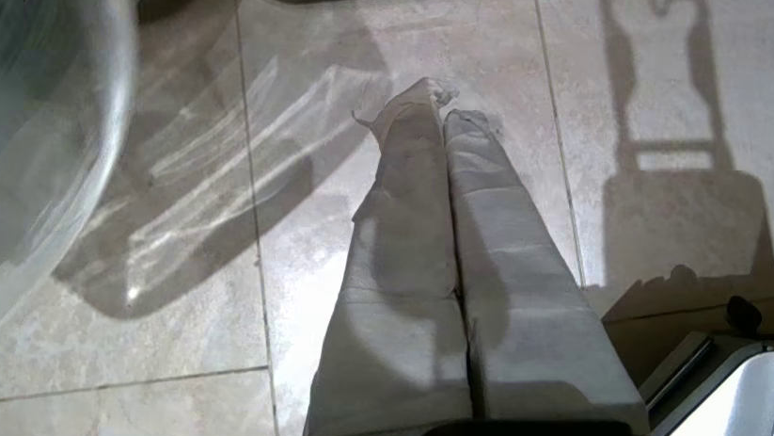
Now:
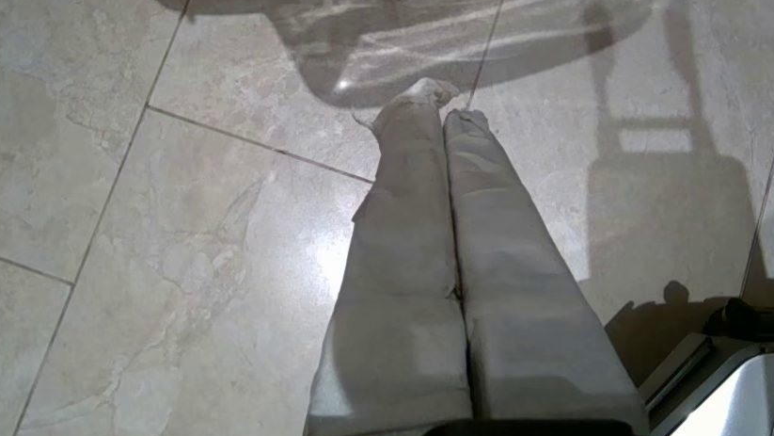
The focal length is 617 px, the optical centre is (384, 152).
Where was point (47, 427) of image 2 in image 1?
out of view
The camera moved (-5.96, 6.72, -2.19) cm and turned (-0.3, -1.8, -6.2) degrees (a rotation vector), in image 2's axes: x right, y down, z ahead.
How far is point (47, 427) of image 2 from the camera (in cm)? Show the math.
Same point in image 1: out of view, so can't triangulate
Depth ≈ 58.7 cm
